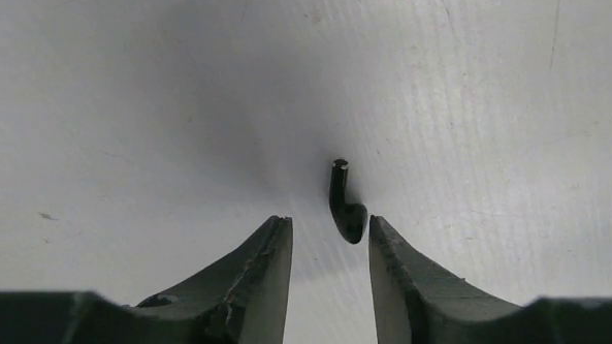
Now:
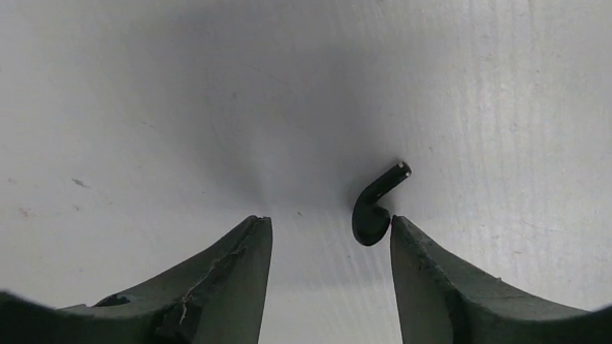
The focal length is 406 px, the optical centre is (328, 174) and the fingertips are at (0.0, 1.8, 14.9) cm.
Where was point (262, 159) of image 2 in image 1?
[225, 175]
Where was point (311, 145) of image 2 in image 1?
[270, 156]
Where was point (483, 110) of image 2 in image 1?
[421, 112]
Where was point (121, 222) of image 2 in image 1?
[92, 250]
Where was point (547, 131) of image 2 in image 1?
[480, 127]
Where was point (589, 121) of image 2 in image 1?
[515, 114]
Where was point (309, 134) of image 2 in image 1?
[266, 147]
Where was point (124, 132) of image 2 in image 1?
[86, 163]
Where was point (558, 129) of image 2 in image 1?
[490, 124]
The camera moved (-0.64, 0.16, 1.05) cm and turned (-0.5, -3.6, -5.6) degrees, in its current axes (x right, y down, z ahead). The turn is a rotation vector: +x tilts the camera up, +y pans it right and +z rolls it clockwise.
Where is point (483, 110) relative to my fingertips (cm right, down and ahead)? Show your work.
Match in image 1: (421, 112)
Lens distortion: small
Without the rotation = (421, 112) rotated by (0.5, 3.6, 5.6) degrees = (454, 118)
Shift in x = 454 - 483 = -29 px
Pixels from centre = 454 - 328 = 126 px
Depth = (focal length * move right - pixels from centre * move ahead) / shift = (406 * (-0.64) - 126 * 1.05) / (-29) = (-259.84 - 132.3) / (-29) = -392.14 / (-29) = 13.5 cm
Right of the camera = (x - centre x) * depth / focal length = (483 - 328) * 13.5 / 406 = 5.2 cm
Down from the camera = (y - centre y) * depth / focal length = (110 - 174) * 13.5 / 406 = -2.1 cm
Offset = (right, down, depth) - fingertips = (5.2, -2.1, 13.5) - (0.0, 1.8, 14.9) = (5.2, -3.9, -1.4) cm
Would the fingertips close on that exact spot? no
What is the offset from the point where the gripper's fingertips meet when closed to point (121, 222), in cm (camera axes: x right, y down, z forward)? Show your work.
Match in image 1: (92, 250)
Lens distortion: small
Without the rotation = (92, 250) rotated by (0.5, 3.6, 5.6) degrees = (119, 223)
Shift in x = 119 - 121 = -2 px, too small to triangulate
Estimated depth ~ 16.9 cm
Right of the camera = (x - centre x) * depth / focal length = (121 - 328) * 16.9 / 406 = -8.6 cm
Down from the camera = (y - centre y) * depth / focal length = (222 - 174) * 16.9 / 406 = 2.0 cm
Offset = (right, down, depth) - fingertips = (-8.6, 2.0, 16.9) - (0.0, 1.8, 14.9) = (-8.6, 0.2, 2.0) cm
Would the fingertips close on that exact spot? no
